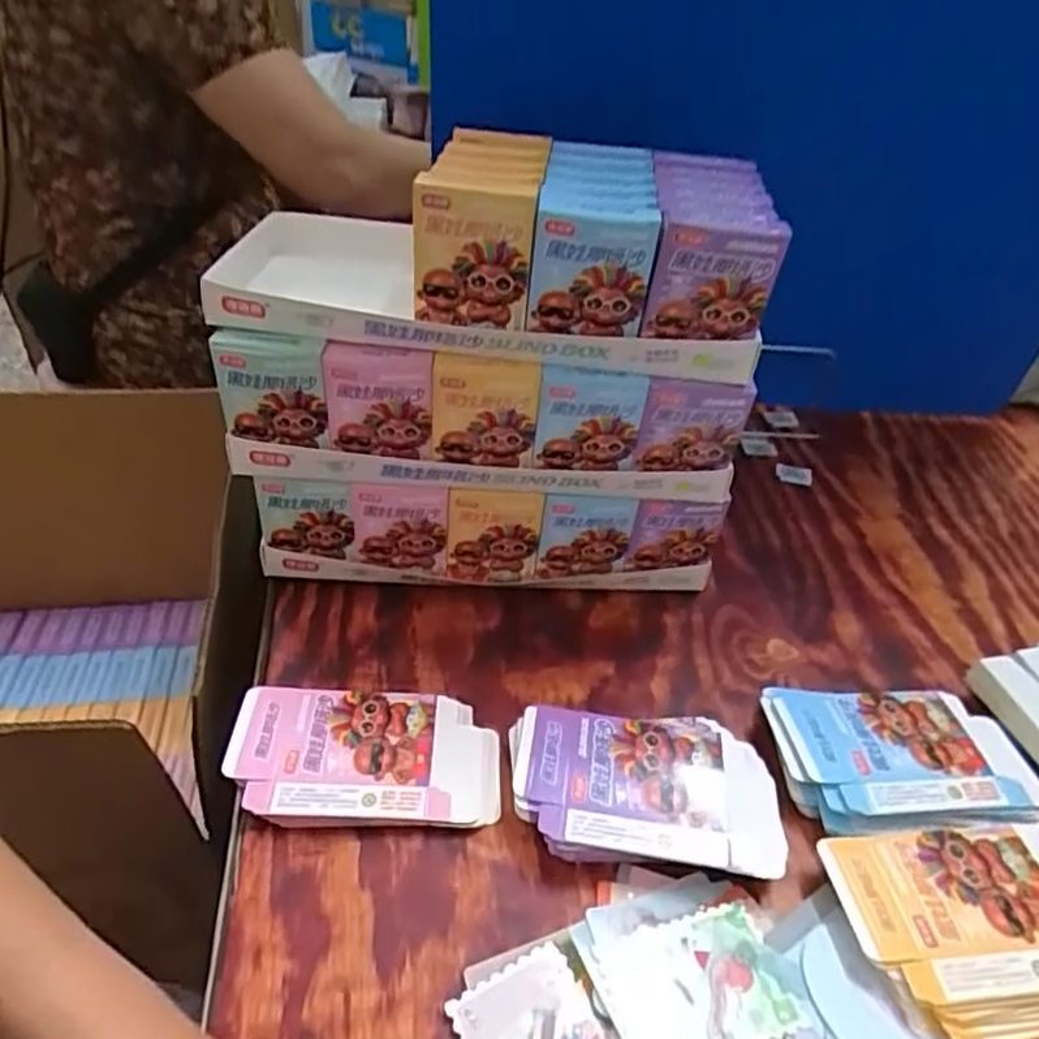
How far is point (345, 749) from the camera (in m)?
0.449
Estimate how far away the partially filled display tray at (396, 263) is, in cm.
47.6
